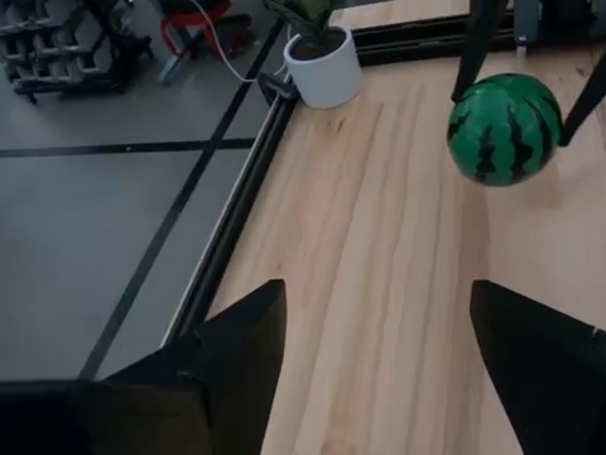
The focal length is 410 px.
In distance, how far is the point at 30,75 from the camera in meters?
2.911

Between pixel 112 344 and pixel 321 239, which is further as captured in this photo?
pixel 112 344

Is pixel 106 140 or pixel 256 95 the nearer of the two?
pixel 256 95

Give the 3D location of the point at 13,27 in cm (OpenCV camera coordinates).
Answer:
(-170.4, -118.6, 260.0)

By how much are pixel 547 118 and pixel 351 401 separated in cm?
25.6

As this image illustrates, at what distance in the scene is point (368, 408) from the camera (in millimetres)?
324

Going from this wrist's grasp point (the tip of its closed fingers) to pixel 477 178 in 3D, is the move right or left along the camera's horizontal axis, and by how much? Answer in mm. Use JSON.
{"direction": "right", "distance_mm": 72}

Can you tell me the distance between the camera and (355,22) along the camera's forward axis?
69.2 cm

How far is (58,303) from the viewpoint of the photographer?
179.4 cm

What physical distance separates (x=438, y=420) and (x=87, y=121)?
2935 mm

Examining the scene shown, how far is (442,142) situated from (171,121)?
219.2 centimetres

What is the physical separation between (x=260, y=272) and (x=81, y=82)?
2.883m

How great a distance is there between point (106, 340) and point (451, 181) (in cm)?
153.6

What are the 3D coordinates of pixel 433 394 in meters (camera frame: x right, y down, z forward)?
(0.103, 0.132, 0.312)

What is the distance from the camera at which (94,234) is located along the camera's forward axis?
78.80 inches

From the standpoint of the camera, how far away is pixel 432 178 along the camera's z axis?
0.439 meters

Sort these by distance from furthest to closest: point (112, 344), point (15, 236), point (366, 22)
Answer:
point (15, 236) > point (112, 344) > point (366, 22)

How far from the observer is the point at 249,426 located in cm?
7.8

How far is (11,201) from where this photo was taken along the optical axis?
240.8cm

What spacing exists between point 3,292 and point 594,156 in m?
2.287

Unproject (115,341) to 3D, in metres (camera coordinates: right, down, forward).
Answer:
(-0.685, 0.421, 1.571)

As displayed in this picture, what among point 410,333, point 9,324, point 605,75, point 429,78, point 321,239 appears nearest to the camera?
point 605,75

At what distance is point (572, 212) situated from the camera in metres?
0.358

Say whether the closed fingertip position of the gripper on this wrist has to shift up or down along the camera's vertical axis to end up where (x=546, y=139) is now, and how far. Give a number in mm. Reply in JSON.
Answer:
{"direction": "up", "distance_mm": 63}

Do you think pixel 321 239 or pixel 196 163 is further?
pixel 196 163

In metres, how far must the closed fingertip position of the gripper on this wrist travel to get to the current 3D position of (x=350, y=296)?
0.287

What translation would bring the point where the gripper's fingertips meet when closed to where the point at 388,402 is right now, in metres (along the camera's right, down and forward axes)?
(0.047, 0.121, 0.213)
